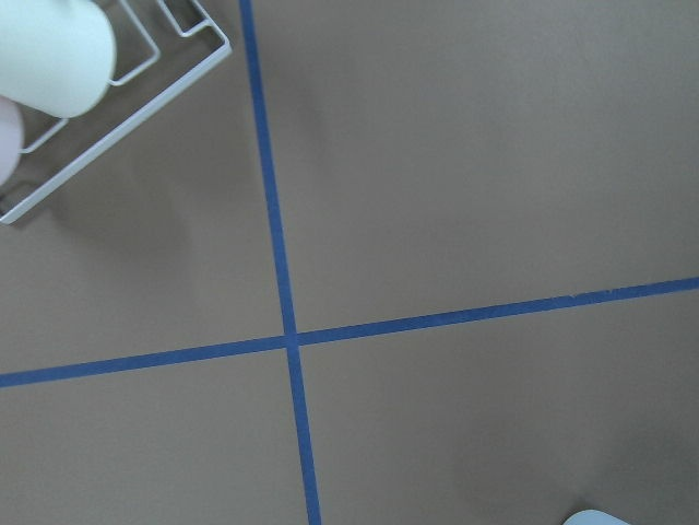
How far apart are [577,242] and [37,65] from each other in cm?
42.3

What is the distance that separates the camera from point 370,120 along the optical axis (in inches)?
17.58

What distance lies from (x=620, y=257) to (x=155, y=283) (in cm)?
40.6

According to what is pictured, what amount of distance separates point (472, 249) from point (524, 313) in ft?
0.24

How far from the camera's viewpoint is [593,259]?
0.45 meters

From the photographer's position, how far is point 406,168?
446 millimetres

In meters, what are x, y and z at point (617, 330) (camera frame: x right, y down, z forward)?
(0.237, 0.058, 0.450)

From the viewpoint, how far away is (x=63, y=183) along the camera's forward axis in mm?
418

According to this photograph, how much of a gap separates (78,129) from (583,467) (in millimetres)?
515

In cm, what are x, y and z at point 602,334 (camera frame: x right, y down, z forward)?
(22.3, 6.1, 44.9)

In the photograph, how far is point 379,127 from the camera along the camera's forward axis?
0.45m

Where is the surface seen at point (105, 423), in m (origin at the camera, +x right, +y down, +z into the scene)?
(-0.197, 0.127, 0.408)

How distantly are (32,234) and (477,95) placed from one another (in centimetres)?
39.8

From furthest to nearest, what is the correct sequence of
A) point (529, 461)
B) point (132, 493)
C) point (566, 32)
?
1. point (566, 32)
2. point (529, 461)
3. point (132, 493)

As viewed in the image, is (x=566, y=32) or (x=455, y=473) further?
(x=566, y=32)

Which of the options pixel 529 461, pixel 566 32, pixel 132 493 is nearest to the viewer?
pixel 132 493

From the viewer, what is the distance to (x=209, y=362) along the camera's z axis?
16.48 inches

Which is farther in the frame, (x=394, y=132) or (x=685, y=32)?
(x=685, y=32)

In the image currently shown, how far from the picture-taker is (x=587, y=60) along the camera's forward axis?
0.47m

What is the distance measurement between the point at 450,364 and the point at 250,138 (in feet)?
0.85

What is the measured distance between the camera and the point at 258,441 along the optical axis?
417mm

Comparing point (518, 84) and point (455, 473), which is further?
point (518, 84)

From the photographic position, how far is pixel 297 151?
17.27 inches
